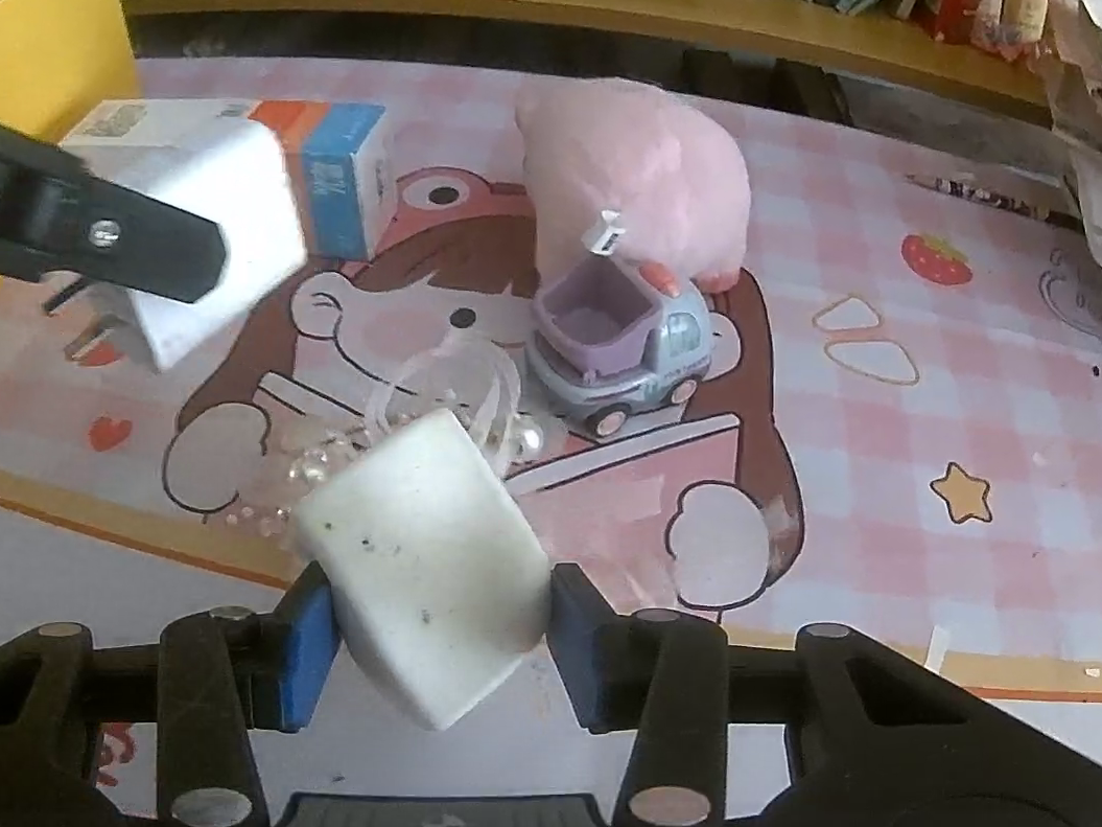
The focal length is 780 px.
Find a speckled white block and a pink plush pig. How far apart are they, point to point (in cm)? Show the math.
Speckled white block: pixel (432, 559), depth ≈ 13.5 cm
Pink plush pig: pixel (630, 150), depth ≈ 24.1 cm
Gap in the image plane ≈ 12.6 cm
Depth gap = 24.1 - 13.5 = 10.6 cm
Straight-line distance = √(gap in the image plane² + depth gap²) = √(12.6² + 10.6²) = 16.5 cm
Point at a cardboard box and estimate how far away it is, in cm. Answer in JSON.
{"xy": [334, 144], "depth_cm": 28.5}
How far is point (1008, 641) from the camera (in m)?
0.19
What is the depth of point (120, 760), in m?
0.18
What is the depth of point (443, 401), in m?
0.27
